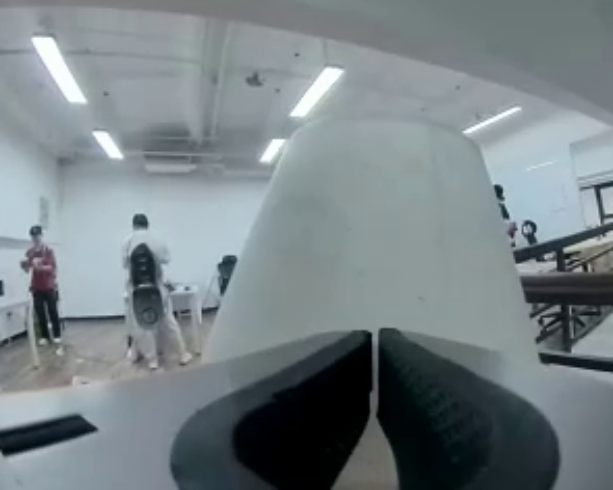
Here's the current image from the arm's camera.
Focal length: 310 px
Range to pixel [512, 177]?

195.0 inches

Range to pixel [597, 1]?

79.7 inches

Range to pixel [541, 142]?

179.6 inches

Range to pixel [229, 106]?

209.5 inches

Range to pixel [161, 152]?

246.8 inches

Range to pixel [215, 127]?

228.1 inches

